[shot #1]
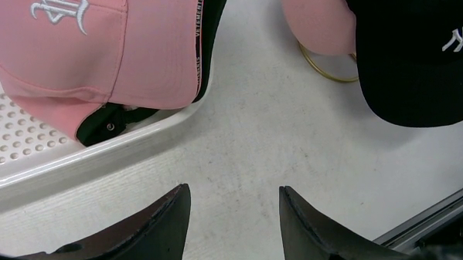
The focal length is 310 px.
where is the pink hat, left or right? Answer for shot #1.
Right
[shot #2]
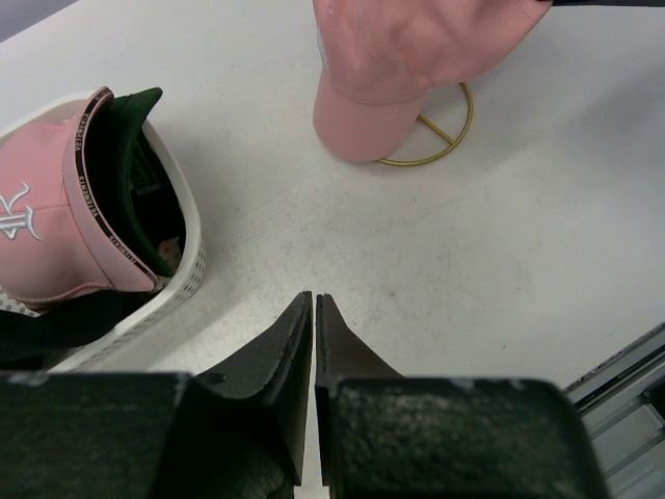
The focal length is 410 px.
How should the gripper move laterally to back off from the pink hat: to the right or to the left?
Right
